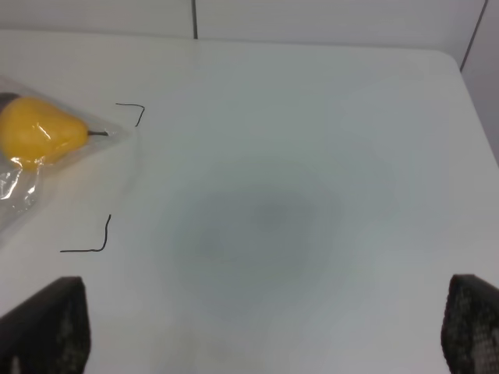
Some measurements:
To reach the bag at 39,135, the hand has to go left.
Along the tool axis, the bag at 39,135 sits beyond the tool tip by 15.3 inches.
